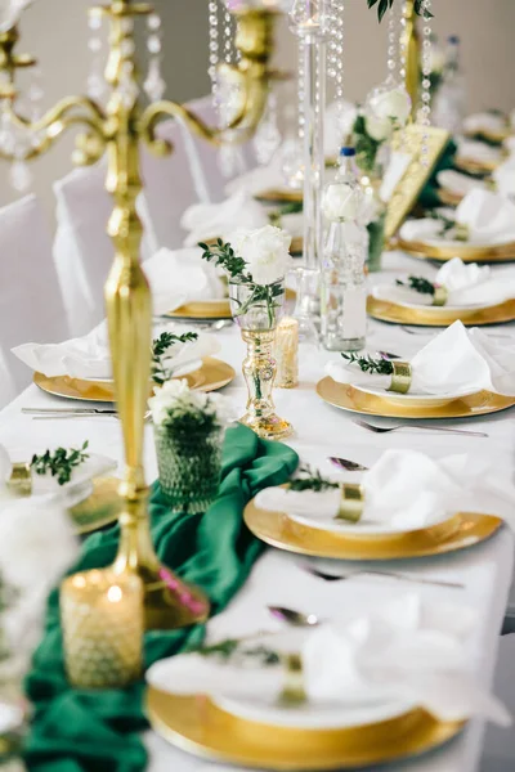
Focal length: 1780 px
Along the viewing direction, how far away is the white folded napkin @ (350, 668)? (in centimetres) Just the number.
177.5
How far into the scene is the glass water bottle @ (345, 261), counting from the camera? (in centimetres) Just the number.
299.6
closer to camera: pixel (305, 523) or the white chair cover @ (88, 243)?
pixel (305, 523)
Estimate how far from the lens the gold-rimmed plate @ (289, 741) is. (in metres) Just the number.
1.750
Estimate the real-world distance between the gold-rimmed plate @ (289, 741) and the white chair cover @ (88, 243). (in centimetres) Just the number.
240.1
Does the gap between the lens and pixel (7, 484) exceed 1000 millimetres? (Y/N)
Y
